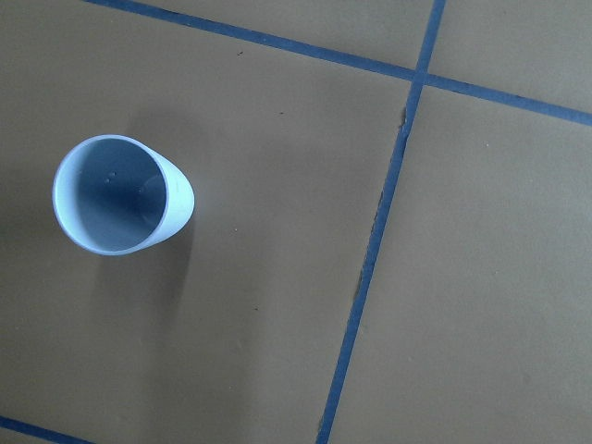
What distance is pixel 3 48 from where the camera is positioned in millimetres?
387

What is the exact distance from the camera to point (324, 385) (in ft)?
1.253

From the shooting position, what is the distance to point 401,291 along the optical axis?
379 millimetres

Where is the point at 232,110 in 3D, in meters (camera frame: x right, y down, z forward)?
(-0.057, -0.098, 0.381)

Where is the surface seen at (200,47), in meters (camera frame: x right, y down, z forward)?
(-0.086, -0.154, 0.381)

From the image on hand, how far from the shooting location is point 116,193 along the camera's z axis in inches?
14.24

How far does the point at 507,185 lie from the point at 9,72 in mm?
458

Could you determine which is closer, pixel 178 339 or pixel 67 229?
pixel 67 229

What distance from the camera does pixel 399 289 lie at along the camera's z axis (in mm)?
379

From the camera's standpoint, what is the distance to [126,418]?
38.8 centimetres

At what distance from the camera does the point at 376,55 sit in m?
0.377

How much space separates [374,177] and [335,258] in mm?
80

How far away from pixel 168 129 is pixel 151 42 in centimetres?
8.0

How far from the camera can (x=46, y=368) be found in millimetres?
390

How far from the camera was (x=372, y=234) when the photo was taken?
1.242ft

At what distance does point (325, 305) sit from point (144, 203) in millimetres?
185

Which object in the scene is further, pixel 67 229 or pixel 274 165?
pixel 274 165

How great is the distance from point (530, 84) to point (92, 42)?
391 millimetres

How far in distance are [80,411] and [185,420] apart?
0.098 meters

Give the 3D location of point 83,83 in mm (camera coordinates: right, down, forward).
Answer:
(-192, -123, 385)

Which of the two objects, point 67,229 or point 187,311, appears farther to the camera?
point 187,311
